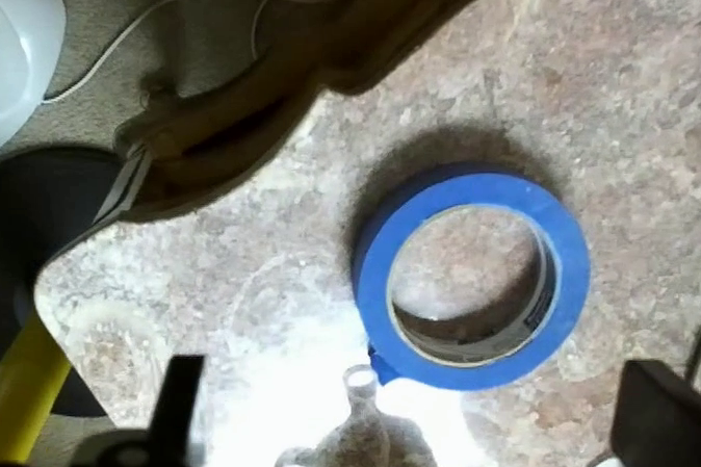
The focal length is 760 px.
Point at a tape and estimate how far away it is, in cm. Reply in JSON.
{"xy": [459, 365], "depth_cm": 36.7}
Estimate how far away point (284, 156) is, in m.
0.359
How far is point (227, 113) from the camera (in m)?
0.496
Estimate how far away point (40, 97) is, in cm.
92.3
